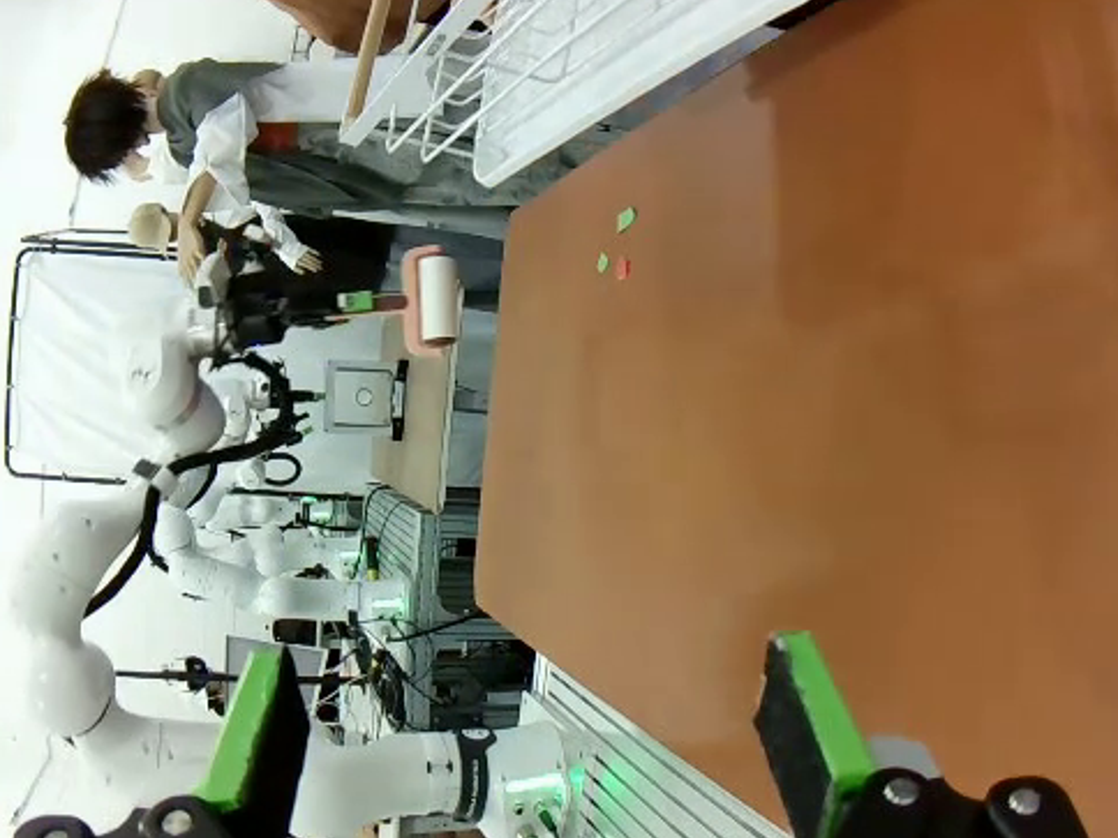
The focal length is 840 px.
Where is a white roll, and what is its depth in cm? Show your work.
Position in the image: (437, 271)
Edges: (436, 254), (440, 344)
Apparent size = √((440 - 436)² + (344 - 254)²) = 90 px
Actual size ≈ 11.0 cm
Distance from the camera = focal length · actual size / apparent size = 840 · 11.0 / 90 = 102.7 cm
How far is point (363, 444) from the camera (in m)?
3.160
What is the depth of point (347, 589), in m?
2.627
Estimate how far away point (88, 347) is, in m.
2.891
